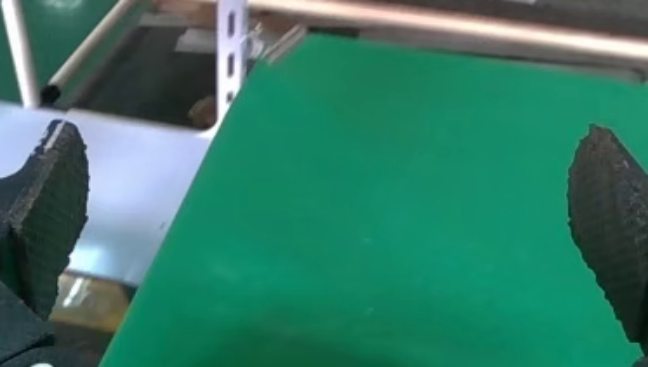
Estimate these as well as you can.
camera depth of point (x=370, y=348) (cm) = 55
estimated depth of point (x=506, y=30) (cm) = 94
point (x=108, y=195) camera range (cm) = 86
